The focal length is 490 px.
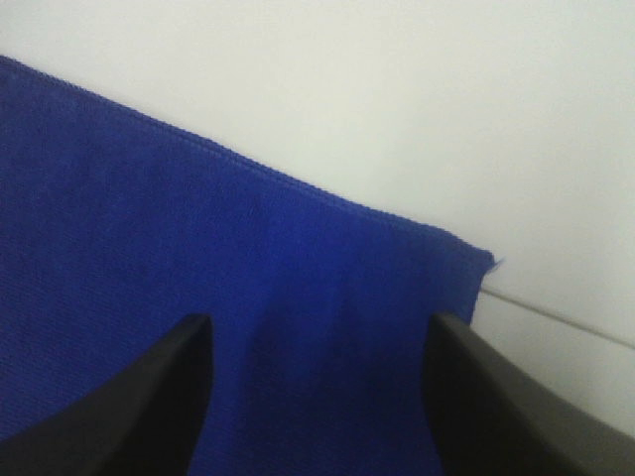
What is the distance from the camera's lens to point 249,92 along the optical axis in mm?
212

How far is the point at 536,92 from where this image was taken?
220mm

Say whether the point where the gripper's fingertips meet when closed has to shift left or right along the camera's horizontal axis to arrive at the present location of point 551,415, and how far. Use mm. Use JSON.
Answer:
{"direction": "right", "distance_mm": 35}

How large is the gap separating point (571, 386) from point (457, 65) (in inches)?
5.46

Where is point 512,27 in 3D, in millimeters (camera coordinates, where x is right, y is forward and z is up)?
(91, 236, 91)

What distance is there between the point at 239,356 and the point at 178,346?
7.2cm

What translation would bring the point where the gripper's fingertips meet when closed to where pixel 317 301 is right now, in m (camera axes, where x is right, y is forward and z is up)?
(-0.001, 0.054, 0.003)

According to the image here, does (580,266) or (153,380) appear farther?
(580,266)

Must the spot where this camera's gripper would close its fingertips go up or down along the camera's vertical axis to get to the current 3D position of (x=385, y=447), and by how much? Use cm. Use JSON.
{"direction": "down", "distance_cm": 4.0}

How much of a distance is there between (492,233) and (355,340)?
6.8 centimetres

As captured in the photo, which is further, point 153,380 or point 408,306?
point 408,306

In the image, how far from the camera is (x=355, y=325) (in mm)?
172

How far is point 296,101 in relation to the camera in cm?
21.1

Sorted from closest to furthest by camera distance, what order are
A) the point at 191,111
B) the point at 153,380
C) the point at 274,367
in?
the point at 153,380 → the point at 274,367 → the point at 191,111

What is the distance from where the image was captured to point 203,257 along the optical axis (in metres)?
0.179

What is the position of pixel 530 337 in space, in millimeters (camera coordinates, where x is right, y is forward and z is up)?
(75, 176, -41)

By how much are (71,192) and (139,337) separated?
63mm

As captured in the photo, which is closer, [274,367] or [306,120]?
[274,367]

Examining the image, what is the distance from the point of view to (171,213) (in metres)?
0.186

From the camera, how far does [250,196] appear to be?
19.0 cm

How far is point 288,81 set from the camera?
0.215 m

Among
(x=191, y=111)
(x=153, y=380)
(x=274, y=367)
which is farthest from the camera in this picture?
(x=191, y=111)

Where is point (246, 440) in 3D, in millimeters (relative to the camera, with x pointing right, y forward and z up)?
(-22, 156, -69)

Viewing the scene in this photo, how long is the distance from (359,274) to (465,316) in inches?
1.57

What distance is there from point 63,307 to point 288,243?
79 mm

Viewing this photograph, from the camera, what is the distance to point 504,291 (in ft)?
0.597

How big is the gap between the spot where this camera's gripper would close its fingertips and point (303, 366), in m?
0.049
